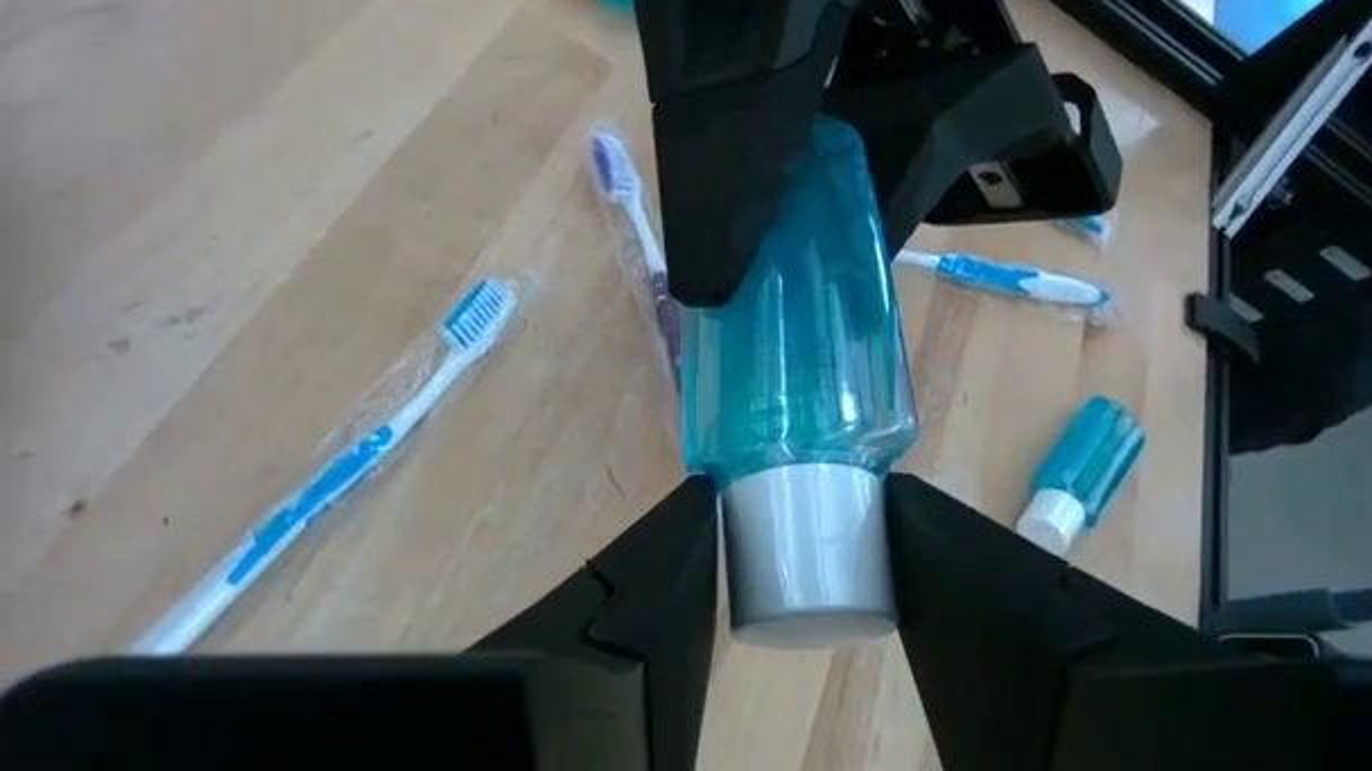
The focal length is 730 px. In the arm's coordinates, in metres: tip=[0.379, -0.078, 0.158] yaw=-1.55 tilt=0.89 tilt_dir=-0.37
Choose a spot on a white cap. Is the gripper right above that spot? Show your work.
White cap: pixel (805, 536)
Spot straight below the gripper: (796, 499)
Gap right in the picture ≈ -0.004 m
Gap up in the picture ≈ -0.009 m
Picture right, in the arm's axes = (cos(yaw), sin(yaw)) = (cos(-1.55), sin(-1.55)) = (0.021, -1.000)
Picture up, in the arm's axes = (-sin(yaw), cos(yaw)) = (1.000, 0.021)
Move = gap right × picture right + gap up × picture up = -0.004 × (0.021, -1.000) + (-0.009) × (1.000, 0.021) = (-0.009, 0.004) m
Goal = tip + move = (0.379, -0.078) + (-0.009, 0.004) = (0.370, -0.074) m
Distance to move = √((-0.009)² + 0.004²) = 0.010 m
Lined up (within 0.02 m)? 0.010 < 0.02, so yes
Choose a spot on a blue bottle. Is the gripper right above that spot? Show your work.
Blue bottle: pixel (801, 428)
Spot straight below the gripper: (796, 499)
Gap right in the picture ≈ -0.004 m
Gap up in the picture ≈ 0.007 m
Picture right, in the arm's axes = (cos(yaw), sin(yaw)) = (cos(-1.55), sin(-1.55)) = (0.021, -1.000)
Picture up, in the arm's axes = (-sin(yaw), cos(yaw)) = (1.000, 0.021)
Move = gap right × picture right + gap up × picture up = -0.004 × (0.021, -1.000) + 0.007 × (1.000, 0.021) = (0.007, 0.004) m
Goal = tip + move = (0.379, -0.078) + (0.007, 0.004) = (0.386, -0.074) m
Distance to move = √(0.007² + 0.004²) = 0.008 m
Lined up (within 0.02 m)? 0.008 < 0.02, so yes
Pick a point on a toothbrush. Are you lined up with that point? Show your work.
Toothbrush: pixel (475, 322)
Spot straight below the gripper: (796, 499)
Gap right in the picture ≈ -0.041 m
Gap up in the picture ≈ 0.098 m
Picture right, in the arm's axes = (cos(yaw), sin(yaw)) = (cos(-1.55), sin(-1.55)) = (0.021, -1.000)
Picture up, in the arm's axes = (-sin(yaw), cos(yaw)) = (1.000, 0.021)
Move = gap right × picture right + gap up × picture up = -0.041 × (0.021, -1.000) + 0.098 × (1.000, 0.021) = (0.097, 0.043) m
Goal = tip + move = (0.379, -0.078) + (0.097, 0.043) = (0.476, -0.035) m
Distance to move = √(0.097² + 0.043²) = 0.106 m
Lined up (within 0.02 m)? 0.106 ≥ 0.02, so no
